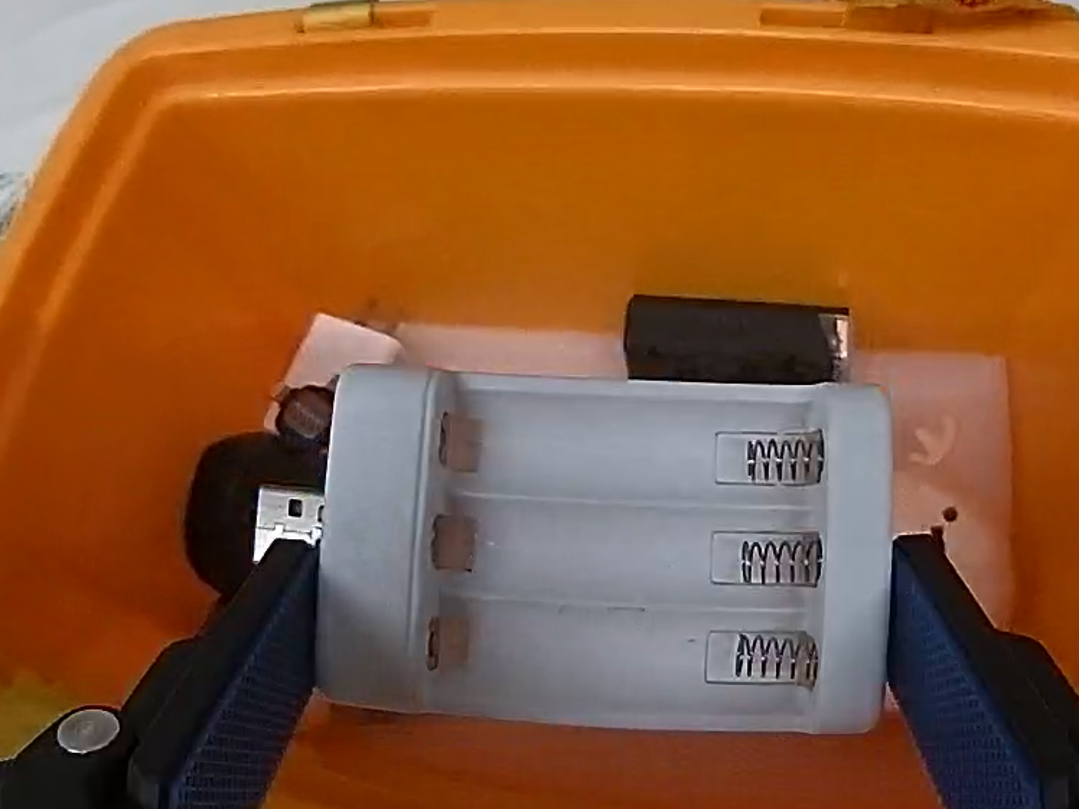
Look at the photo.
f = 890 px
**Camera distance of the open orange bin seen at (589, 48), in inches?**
~8.0 inches.

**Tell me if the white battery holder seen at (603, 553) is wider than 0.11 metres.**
No.

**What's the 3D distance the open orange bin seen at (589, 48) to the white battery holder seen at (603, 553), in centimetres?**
~13.1 centimetres.

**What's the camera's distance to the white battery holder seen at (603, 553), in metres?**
~0.112 metres.

